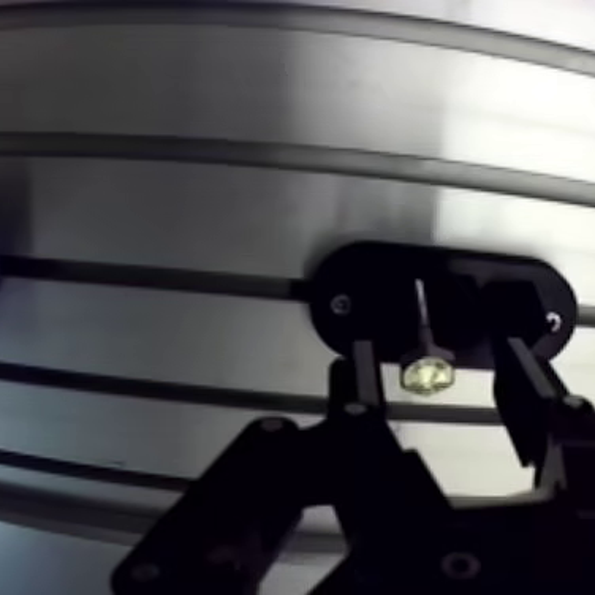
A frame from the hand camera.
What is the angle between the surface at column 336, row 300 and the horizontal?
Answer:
Around 17°
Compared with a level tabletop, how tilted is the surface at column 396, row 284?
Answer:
Around 35°
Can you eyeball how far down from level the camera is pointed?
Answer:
Around 68°
